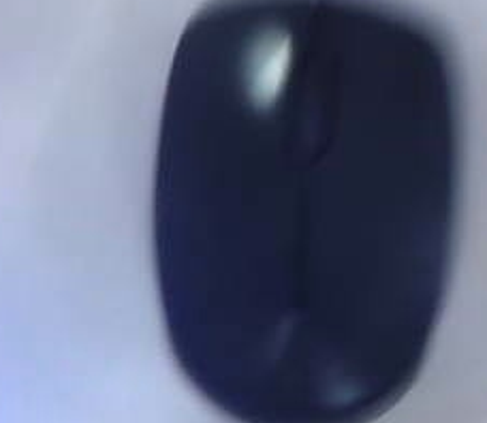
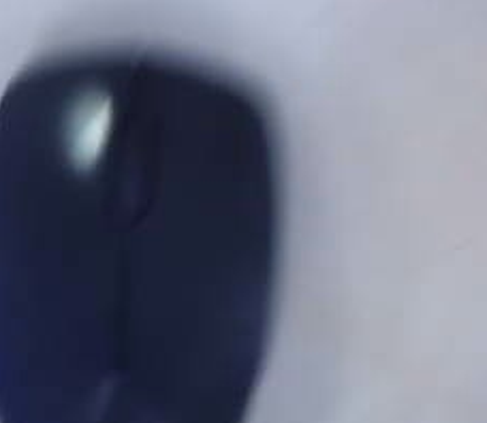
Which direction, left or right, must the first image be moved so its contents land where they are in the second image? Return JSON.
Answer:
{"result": "left"}
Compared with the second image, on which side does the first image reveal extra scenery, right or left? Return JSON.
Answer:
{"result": "left"}
